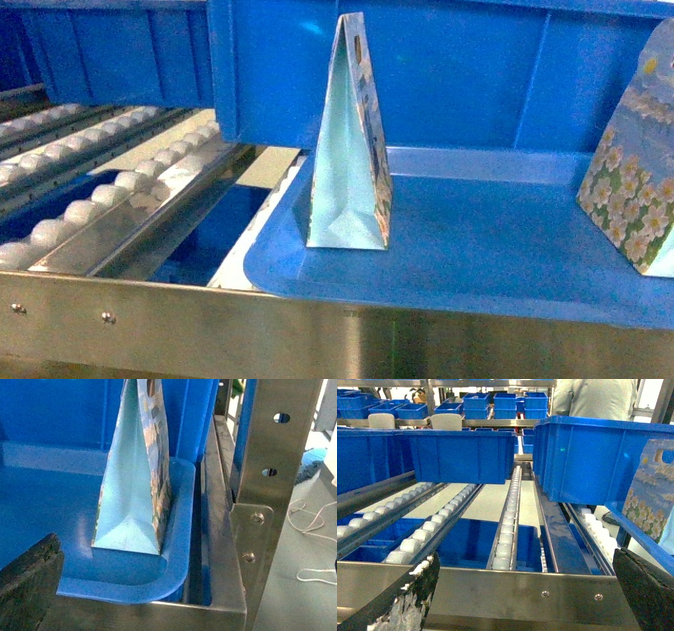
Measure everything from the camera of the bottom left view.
From the wrist camera view, how far is the side-on bag at (135, 465) from the fingertips?
=> roughly 16.9 cm
What's the distance to the steel upright post at (287, 390) from the camera position?
=> 25.6 cm, roughly.
The steel upright post at (287, 390), relative to the gripper: left side or right side?
=> Right for the steel upright post at (287, 390).
